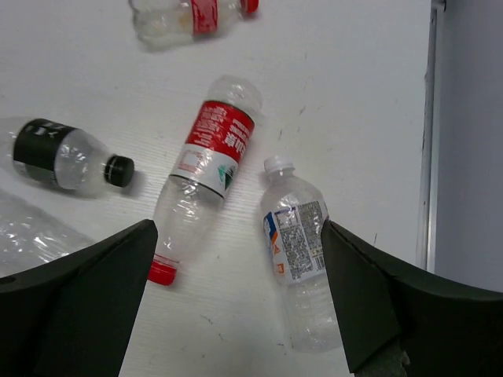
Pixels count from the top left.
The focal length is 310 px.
[request] quick one: does the red-label bottle located at (x=206, y=161) move right or left to get to the blue-and-white-label bottle located at (x=297, y=255)?
[reply] right
[request] In the frame, which way do you look from the blue-and-white-label bottle located at (x=297, y=255) to find the red-label bottle located at (x=206, y=161): down or up?
[reply] up
[request] If the camera-carrying gripper advances 20 cm, do the fingertips travel past the point even with the red-label bottle located at (x=206, y=161)?
[reply] Yes
